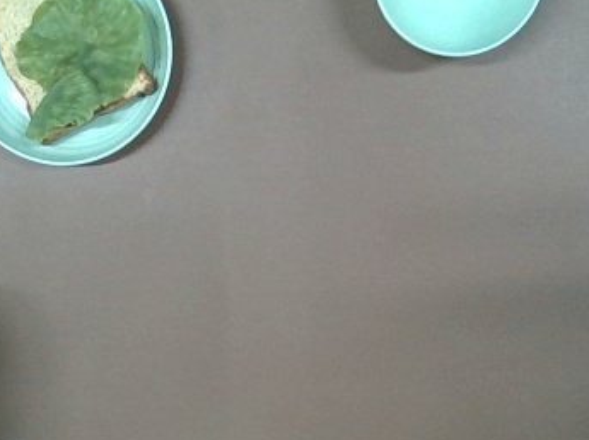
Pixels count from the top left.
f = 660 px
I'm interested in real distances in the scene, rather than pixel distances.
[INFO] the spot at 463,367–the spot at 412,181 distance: 180 millimetres
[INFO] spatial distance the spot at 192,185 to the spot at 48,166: 137 millimetres
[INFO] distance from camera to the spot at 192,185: 607 millimetres
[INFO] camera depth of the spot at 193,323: 621 millimetres
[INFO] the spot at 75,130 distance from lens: 596 millimetres
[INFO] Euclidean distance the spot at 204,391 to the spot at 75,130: 272 millimetres
